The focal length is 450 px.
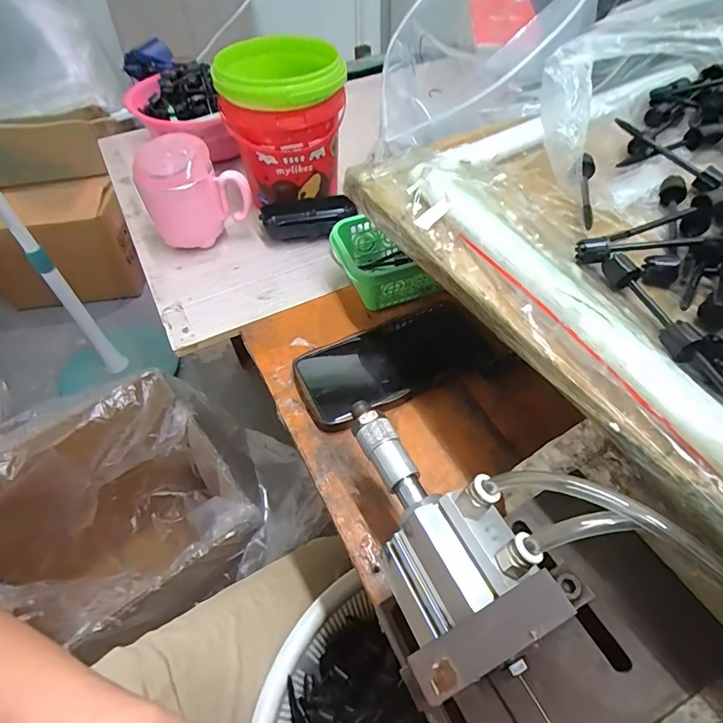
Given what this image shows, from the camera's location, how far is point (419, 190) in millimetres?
314

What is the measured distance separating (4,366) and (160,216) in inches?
51.75

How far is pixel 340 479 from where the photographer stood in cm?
33.6

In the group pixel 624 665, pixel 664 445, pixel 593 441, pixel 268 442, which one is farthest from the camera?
pixel 268 442

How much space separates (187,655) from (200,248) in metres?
0.408

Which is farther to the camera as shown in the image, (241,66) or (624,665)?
(241,66)

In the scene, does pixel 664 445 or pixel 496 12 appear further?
pixel 496 12

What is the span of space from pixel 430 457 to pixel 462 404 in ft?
0.188

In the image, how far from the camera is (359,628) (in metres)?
0.476

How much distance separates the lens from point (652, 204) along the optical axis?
30.2 cm

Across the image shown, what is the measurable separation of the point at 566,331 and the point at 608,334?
0.020 metres

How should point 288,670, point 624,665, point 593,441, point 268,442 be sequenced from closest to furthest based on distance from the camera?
point 624,665 < point 593,441 < point 288,670 < point 268,442

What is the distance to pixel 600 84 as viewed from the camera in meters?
0.366

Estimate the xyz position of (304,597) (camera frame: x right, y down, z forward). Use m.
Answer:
(-0.060, 0.247, 0.474)

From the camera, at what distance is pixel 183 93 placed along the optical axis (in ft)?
1.886

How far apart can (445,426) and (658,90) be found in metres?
0.337

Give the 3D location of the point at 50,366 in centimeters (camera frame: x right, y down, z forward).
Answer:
(-96.6, 1.4, 140.5)

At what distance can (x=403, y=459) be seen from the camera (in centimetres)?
26.7

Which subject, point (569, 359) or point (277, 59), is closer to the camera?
point (569, 359)

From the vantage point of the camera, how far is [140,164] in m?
0.476

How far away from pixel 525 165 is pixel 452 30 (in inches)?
27.30

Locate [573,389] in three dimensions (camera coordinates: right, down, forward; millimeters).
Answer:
(104, 14, 222)

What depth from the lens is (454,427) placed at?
0.364 meters
